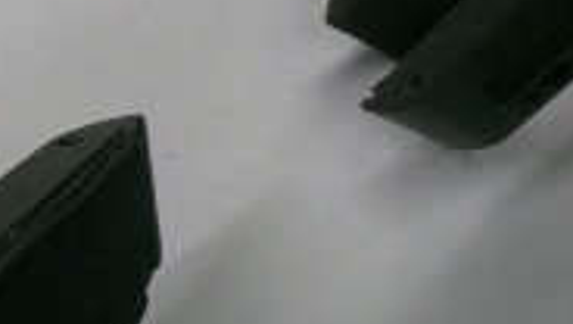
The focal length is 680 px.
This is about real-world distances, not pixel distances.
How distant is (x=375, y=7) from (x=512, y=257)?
5.2 cm

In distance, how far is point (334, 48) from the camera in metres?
0.139

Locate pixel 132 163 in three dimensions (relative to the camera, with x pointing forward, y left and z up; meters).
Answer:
(0.086, 0.018, 0.000)

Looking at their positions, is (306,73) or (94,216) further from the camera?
(306,73)

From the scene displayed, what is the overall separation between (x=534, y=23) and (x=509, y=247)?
0.042 metres

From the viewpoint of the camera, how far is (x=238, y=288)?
118 mm

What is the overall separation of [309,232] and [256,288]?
0.013 meters

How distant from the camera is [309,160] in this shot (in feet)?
0.421

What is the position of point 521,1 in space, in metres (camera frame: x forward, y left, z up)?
(0.093, -0.034, 0.023)

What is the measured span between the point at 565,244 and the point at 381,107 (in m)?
0.042

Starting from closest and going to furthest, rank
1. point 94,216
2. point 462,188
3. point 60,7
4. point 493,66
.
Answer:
point 94,216, point 493,66, point 462,188, point 60,7

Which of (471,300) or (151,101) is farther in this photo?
(151,101)

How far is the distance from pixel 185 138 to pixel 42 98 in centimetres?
2.9

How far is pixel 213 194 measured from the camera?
127 mm

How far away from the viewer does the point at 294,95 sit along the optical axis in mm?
135

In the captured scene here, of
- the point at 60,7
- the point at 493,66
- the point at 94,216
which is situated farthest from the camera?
the point at 60,7

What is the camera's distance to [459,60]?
0.100m

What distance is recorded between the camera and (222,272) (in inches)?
4.72

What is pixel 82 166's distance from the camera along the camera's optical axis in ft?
0.259

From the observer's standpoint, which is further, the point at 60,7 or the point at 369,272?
the point at 60,7

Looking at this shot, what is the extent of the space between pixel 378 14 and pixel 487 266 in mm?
50

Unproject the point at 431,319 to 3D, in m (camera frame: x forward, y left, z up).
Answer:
(0.113, -0.024, -0.026)

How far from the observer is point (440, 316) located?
0.113 m
